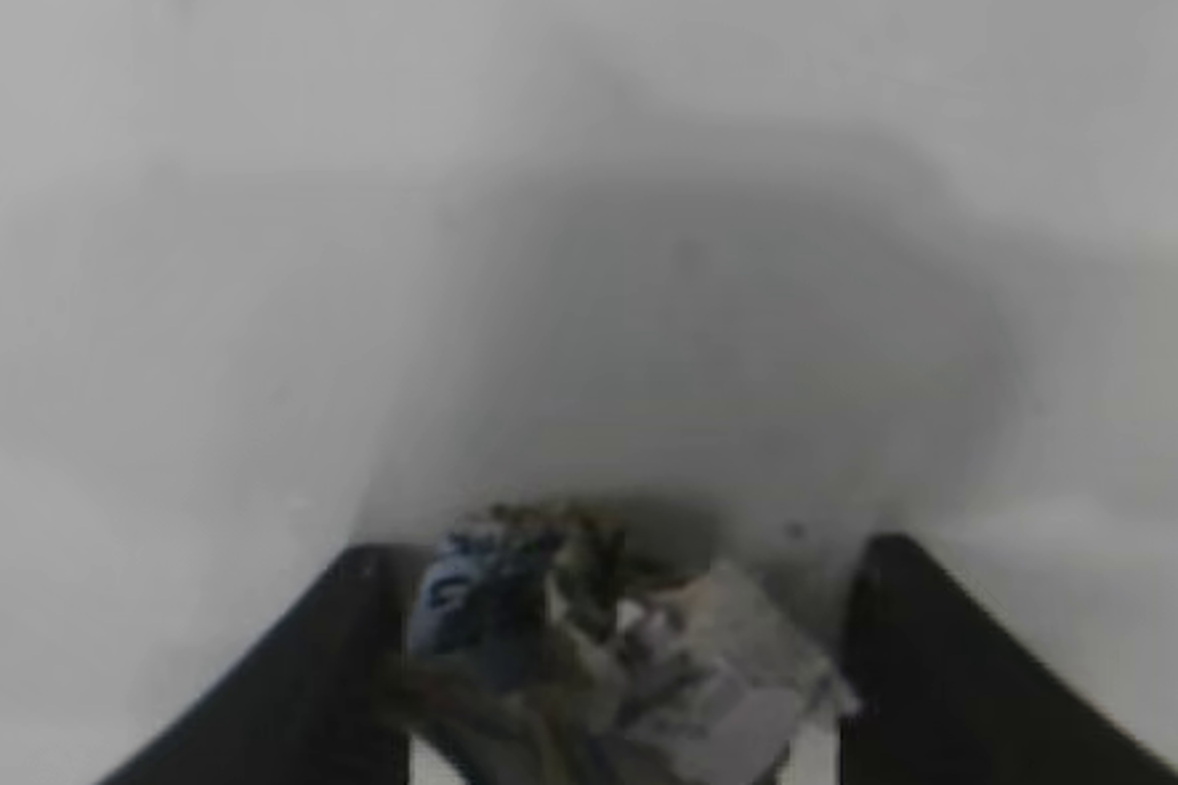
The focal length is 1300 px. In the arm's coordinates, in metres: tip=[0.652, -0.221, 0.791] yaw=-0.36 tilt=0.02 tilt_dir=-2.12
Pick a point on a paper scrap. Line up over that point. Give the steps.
Paper scrap: at (612, 717)
Spot straight below the gripper: (616, 582)
Error right in the picture ≈ -0.001 m
Error up in the picture ≈ 0.005 m, ignoring height (the point only appears below the landing spot because of the viewpoint)
Picture right, in the arm's axes = (cos(yaw), sin(yaw)) = (cos(-0.36), sin(-0.36)) = (0.936, -0.352)
Picture up, in the arm's axes = (-sin(yaw), cos(yaw)) = (0.352, 0.936)
Move = error right × picture right + error up × picture up = -0.001 × (0.936, -0.352) + 0.005 × (0.352, 0.936) = (0.001, 0.005) m
New position = tip + move = (0.652, -0.221) + (0.001, 0.005) = (0.653, -0.216) m
Distance to move = √(0.001² + 0.005²) = 0.005 m
Lined up before the move (within 0.02 m)? 0.005 < 0.02, so yes
